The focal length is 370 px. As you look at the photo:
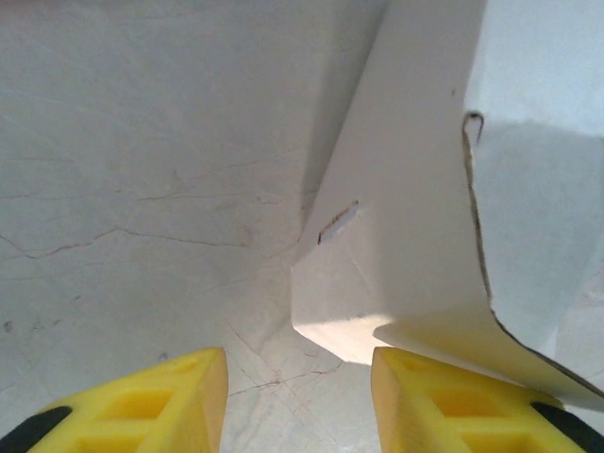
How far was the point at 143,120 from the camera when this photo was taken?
181 millimetres

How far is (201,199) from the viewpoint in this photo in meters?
0.182

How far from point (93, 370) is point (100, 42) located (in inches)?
6.06

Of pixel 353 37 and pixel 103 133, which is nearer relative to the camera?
pixel 103 133

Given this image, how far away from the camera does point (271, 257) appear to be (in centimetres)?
18.8

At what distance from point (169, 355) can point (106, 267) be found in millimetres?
48

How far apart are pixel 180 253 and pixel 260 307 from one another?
1.82 inches

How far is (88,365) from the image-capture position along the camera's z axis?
0.498 feet

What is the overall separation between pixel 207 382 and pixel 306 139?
16.0 cm

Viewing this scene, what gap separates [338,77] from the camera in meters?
0.227

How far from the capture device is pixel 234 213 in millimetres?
187

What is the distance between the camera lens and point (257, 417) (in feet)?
0.557

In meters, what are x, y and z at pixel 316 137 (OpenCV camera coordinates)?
(0.011, -0.052, 0.213)

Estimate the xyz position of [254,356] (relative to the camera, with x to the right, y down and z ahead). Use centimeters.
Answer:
(-2.0, 6.1, 17.5)

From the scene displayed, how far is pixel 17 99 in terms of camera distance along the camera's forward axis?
16.4 centimetres

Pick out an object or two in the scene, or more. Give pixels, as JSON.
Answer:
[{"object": "box", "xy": [396, 236]}]

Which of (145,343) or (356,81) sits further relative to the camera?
(356,81)
